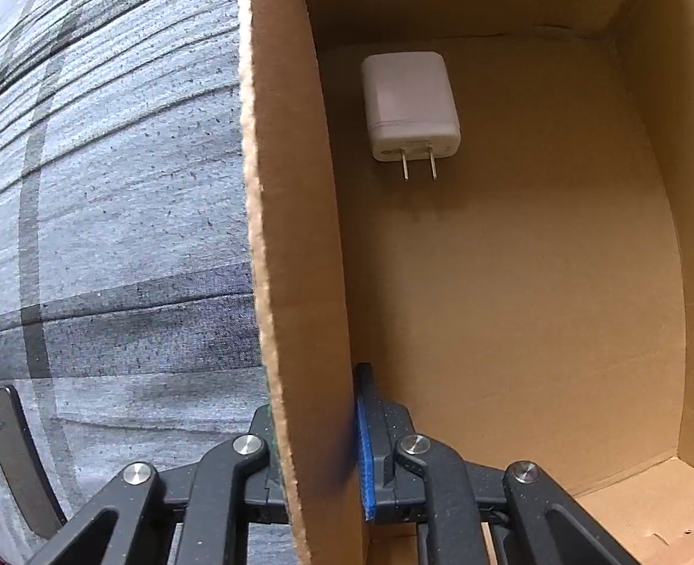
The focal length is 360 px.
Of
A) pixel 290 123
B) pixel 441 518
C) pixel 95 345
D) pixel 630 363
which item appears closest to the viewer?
pixel 441 518

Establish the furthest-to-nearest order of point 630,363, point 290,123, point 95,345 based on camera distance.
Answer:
point 95,345 → point 630,363 → point 290,123

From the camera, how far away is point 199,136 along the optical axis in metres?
0.187

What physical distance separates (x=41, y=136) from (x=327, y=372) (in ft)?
1.006

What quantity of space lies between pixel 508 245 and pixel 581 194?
5.6 cm

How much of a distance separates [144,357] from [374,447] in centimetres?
16.1

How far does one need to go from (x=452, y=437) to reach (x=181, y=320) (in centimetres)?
15.5

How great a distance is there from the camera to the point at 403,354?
169 mm

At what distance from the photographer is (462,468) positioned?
0.235 feet

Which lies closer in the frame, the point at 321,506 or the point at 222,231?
the point at 321,506

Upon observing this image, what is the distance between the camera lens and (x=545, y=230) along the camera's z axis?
0.540ft

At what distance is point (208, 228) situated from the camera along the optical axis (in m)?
0.183

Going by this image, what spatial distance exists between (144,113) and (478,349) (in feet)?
0.799

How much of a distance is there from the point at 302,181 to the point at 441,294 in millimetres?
105

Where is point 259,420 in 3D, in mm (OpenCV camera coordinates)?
(-24, 38, 92)

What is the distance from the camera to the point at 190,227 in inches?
7.26

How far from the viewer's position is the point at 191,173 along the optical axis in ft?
0.610

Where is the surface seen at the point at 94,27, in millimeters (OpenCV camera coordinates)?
(-224, -231, 204)

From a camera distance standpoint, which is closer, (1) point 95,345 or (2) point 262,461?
(2) point 262,461

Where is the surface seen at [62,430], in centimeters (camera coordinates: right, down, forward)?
(-20.5, 10.9, 18.6)

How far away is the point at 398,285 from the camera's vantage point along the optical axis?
170 millimetres

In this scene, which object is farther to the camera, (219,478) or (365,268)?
(365,268)

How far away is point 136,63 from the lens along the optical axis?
7.68 inches
